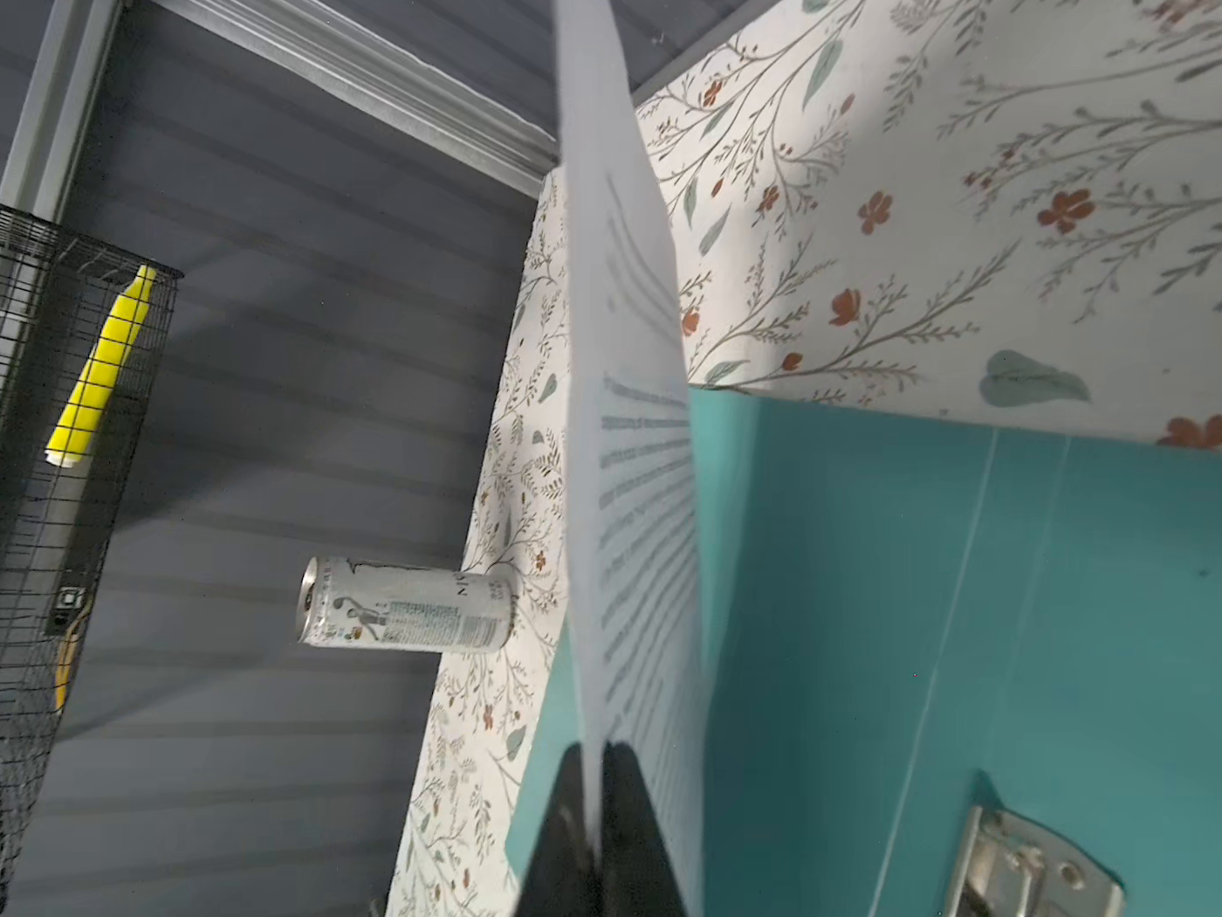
Q: Splitting the image down the middle, would the right piece hold less or more of the silver clip than the left piece?
A: more
Q: Is a leftward sweep from the image centre the one that risks meeting the silver clip?
A: no
